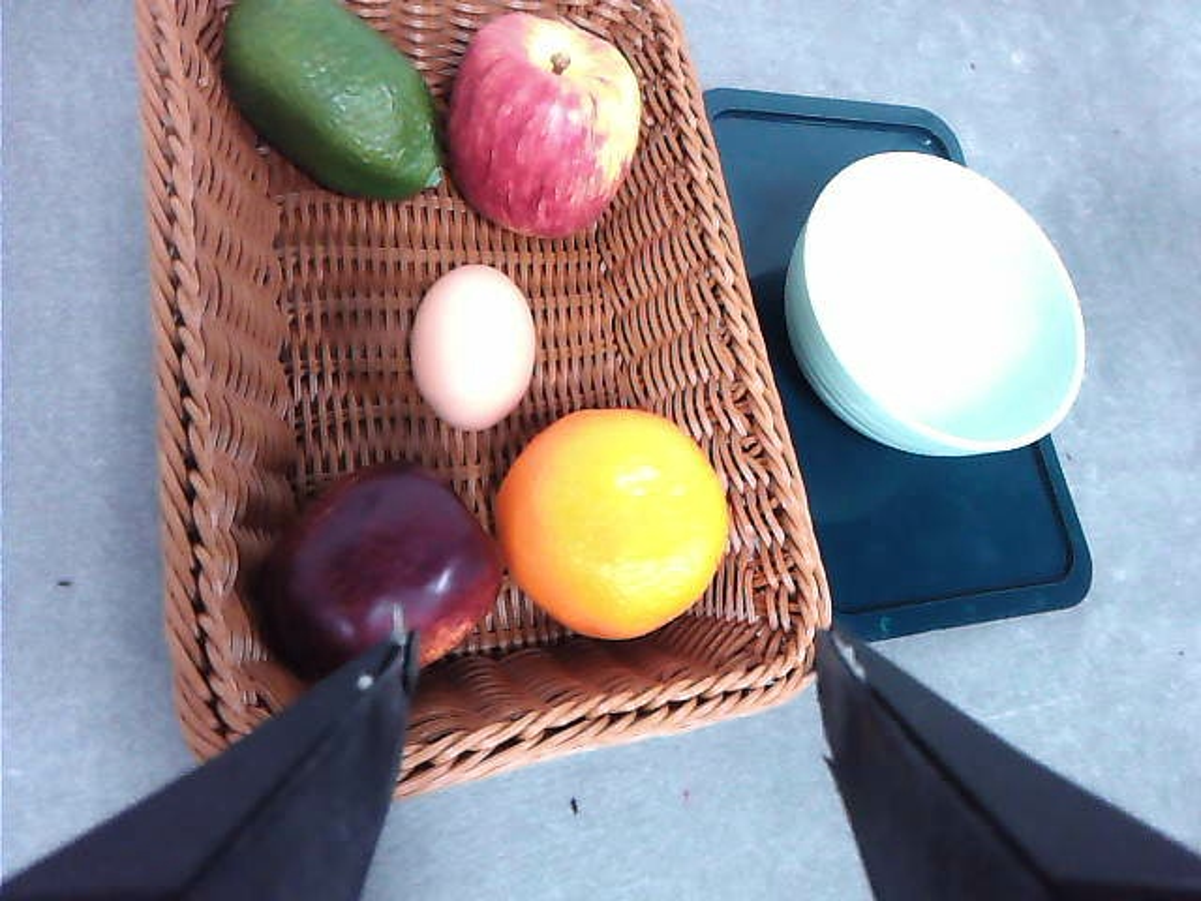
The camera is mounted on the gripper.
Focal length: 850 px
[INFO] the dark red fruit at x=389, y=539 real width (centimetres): 6.5
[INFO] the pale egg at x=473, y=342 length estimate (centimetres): 5.9
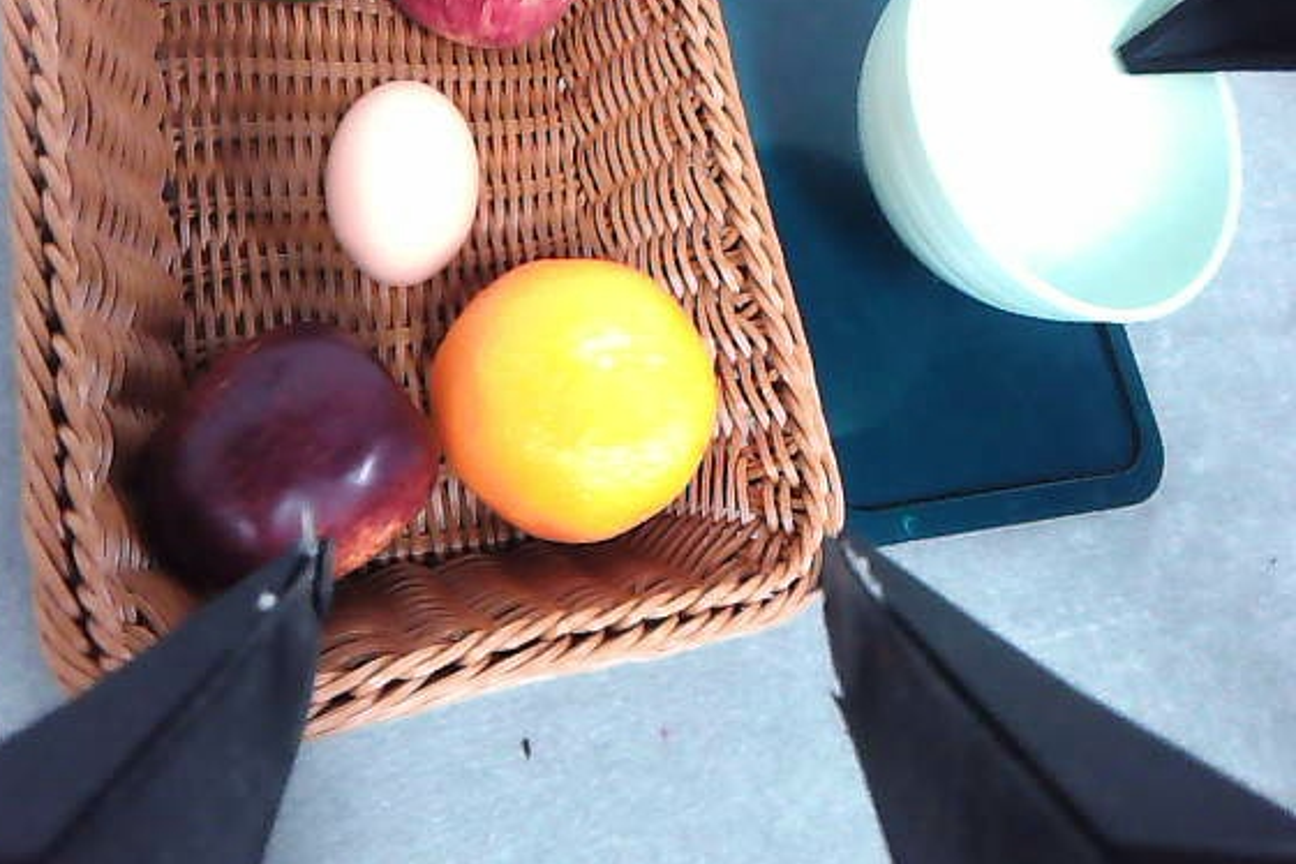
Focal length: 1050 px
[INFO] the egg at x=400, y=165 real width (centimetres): 4.3
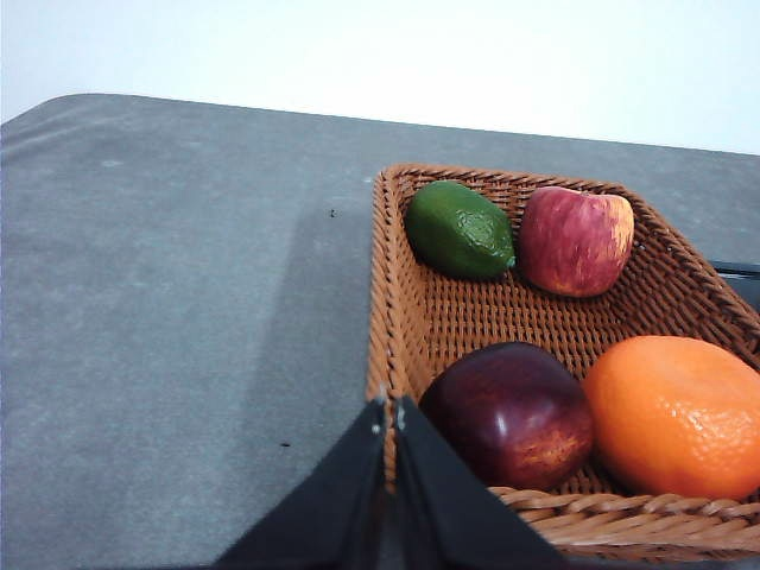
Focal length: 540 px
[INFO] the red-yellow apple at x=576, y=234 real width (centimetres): 6.8
